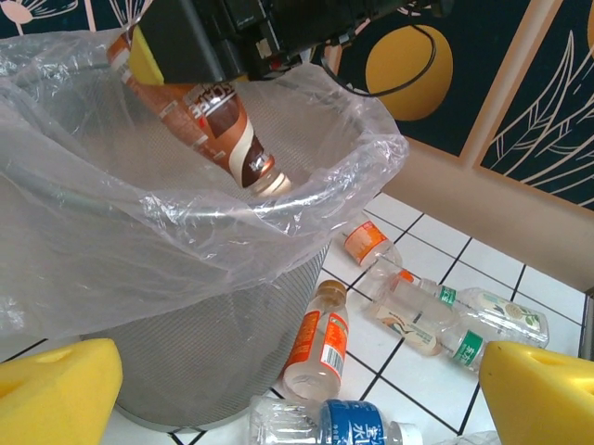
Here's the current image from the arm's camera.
the blue-labelled bottle at <348, 426> distance from lens: 313 mm.
camera-to-brown-labelled bottle at <218, 125> distance: 261 mm.
depth at the surface at <412, 105>: 740 mm.
